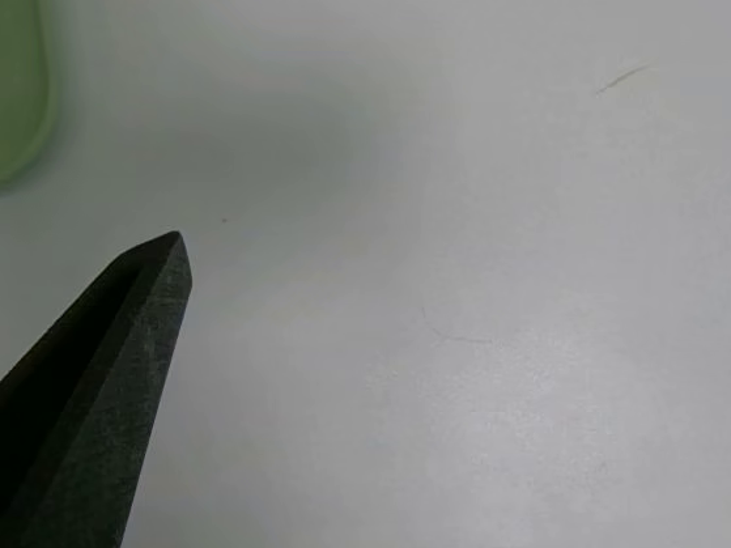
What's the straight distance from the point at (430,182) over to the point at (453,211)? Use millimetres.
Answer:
The distance is about 13 mm.
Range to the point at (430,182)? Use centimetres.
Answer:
About 31 cm.
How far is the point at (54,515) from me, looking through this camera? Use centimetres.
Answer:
Roughly 8 cm.
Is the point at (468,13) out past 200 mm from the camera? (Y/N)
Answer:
Y
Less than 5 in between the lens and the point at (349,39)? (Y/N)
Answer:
N
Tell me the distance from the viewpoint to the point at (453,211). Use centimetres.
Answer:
Somewhere near 31 cm.
